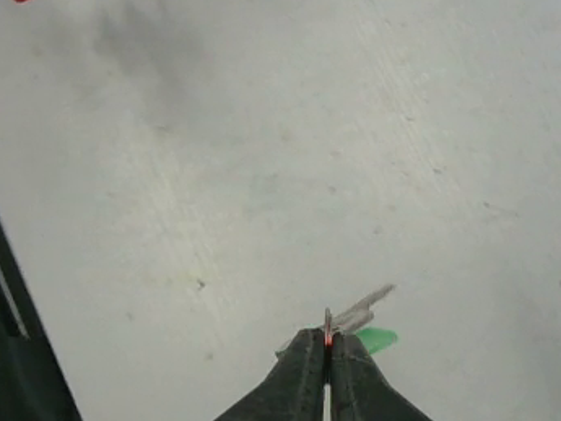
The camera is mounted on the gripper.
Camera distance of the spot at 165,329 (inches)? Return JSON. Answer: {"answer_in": 16.1}
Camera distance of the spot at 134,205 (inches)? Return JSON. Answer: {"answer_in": 16.6}
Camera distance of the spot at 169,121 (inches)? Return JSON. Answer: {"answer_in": 16.6}
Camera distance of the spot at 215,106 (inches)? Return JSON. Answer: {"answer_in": 16.4}
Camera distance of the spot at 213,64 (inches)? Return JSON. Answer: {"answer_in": 16.5}
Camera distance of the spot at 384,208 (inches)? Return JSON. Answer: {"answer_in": 15.4}
